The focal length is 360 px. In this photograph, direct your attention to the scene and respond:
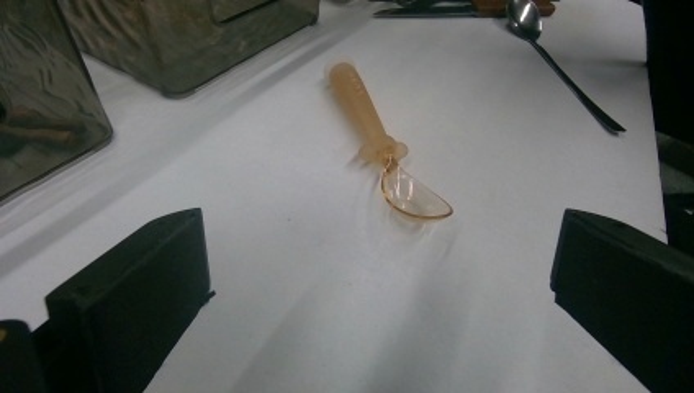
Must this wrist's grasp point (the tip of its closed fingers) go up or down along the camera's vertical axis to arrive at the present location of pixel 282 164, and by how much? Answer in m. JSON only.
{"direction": "up", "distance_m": 0.024}

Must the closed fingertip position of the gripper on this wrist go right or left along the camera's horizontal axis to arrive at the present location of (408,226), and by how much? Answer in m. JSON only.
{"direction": "right", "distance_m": 0.019}

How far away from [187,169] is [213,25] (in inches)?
3.40

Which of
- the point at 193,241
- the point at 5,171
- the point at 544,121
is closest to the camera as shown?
the point at 193,241

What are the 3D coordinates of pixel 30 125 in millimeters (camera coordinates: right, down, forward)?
(-130, -29, 145)

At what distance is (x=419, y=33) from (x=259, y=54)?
141 millimetres

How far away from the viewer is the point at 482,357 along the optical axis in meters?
0.131

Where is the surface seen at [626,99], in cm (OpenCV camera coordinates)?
(21.9, -7.7, 27.6)

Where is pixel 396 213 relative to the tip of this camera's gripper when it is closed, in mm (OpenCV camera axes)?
(14, 1, 56)

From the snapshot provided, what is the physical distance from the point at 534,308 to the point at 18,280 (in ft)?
0.646

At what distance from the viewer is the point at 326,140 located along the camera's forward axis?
0.197 meters

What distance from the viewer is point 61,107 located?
0.151 m

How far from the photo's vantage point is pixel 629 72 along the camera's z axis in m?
0.307

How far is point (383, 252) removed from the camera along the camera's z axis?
0.155 meters

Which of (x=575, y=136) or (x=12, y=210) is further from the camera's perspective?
(x=575, y=136)

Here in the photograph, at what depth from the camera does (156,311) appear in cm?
6.5

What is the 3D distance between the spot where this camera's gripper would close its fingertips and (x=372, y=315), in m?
0.044

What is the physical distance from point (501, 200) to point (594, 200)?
57mm

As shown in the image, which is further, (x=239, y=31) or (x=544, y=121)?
(x=544, y=121)

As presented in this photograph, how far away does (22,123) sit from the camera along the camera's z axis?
14.2 cm

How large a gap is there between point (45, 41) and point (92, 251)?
0.276ft

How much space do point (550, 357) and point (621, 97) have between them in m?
0.242

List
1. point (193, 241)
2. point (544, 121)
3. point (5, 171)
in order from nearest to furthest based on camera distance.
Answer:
point (193, 241) → point (5, 171) → point (544, 121)

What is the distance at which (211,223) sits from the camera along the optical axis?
15.3 centimetres

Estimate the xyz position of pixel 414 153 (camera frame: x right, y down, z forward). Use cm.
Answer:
(3.8, -2.5, 20.1)

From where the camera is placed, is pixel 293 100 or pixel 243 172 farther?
pixel 293 100

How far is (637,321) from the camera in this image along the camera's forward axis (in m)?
0.065
